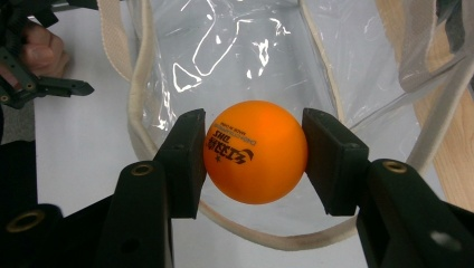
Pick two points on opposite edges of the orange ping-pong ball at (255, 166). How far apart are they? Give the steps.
Physical size ~ 4.1 cm
Endpoints: (255, 101), (255, 203)
Size in the image = 203 - 101 = 102 px
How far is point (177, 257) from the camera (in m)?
0.28
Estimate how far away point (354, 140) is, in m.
0.08
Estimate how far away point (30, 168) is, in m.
0.42
